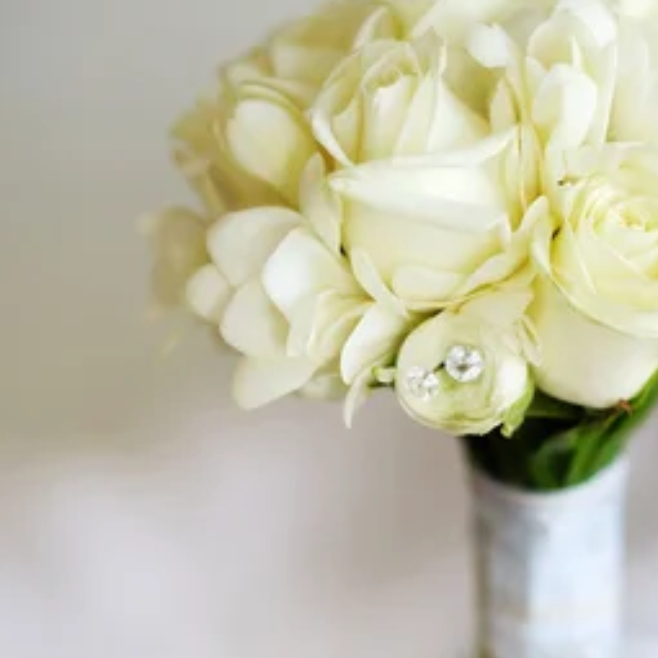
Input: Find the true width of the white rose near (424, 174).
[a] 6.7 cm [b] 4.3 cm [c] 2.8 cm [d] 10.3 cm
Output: [a] 6.7 cm
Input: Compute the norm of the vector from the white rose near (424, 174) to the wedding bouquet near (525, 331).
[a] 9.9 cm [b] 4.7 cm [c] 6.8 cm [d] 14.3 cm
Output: [b] 4.7 cm
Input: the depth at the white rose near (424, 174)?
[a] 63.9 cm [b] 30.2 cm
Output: [a] 63.9 cm
